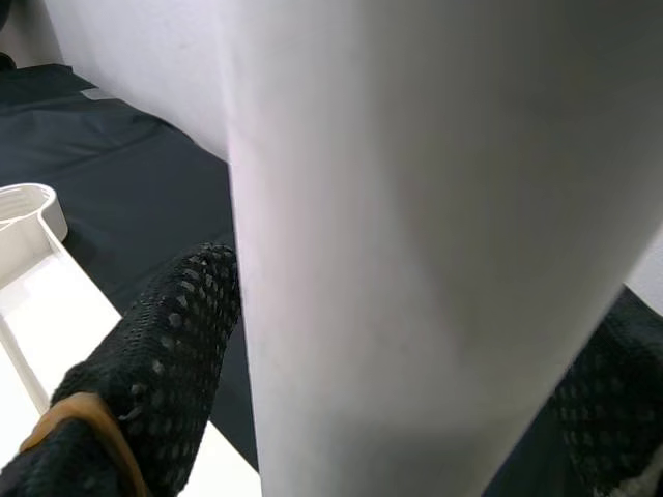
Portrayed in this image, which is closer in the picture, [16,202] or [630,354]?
[630,354]

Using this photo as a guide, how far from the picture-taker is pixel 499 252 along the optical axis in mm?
46

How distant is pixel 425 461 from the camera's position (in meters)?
0.06

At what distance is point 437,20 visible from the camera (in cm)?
3.9

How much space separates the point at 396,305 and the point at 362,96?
0.03 metres

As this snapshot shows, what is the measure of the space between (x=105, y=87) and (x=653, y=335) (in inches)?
38.01

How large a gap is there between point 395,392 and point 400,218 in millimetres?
25

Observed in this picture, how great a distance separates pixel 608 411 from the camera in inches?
2.46

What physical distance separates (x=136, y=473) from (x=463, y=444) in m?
0.05

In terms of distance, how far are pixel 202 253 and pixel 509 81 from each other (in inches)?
2.40

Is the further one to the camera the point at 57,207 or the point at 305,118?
the point at 57,207

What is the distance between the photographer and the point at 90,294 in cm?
32.4

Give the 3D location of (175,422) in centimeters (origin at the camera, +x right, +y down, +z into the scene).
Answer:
(-2.2, 2.6, 6.0)

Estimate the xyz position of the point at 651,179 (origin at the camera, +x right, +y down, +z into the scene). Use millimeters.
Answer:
(34, -6, 44)

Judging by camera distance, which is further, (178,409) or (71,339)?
(71,339)

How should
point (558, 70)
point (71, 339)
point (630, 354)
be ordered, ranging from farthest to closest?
point (71, 339) > point (630, 354) > point (558, 70)

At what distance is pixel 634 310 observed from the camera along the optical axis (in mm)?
65

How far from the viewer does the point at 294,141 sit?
47mm

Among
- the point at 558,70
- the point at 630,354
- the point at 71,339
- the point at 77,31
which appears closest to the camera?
the point at 558,70

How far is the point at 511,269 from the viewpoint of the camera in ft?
0.15

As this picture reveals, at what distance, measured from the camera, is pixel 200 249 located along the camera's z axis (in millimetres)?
83

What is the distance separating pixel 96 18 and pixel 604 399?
93.8 cm

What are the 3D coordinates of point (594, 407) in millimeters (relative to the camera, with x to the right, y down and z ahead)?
(41, 26, 65)
